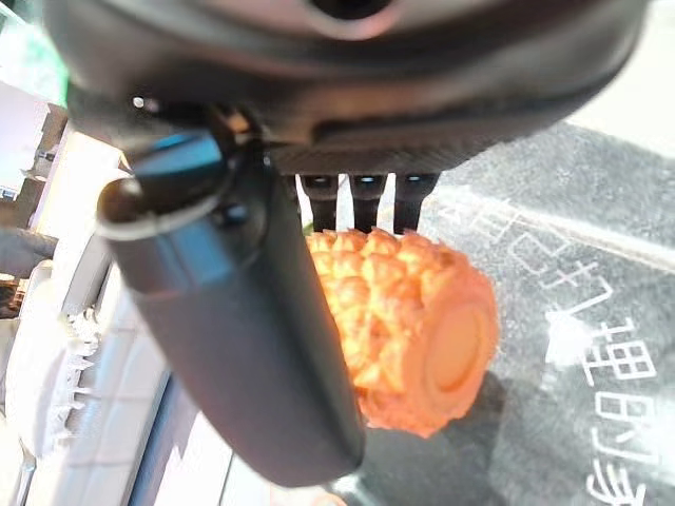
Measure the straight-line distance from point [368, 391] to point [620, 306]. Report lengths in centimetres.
10.3
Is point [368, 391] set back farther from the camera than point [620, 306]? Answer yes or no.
no
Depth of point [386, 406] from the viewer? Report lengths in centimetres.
9.3
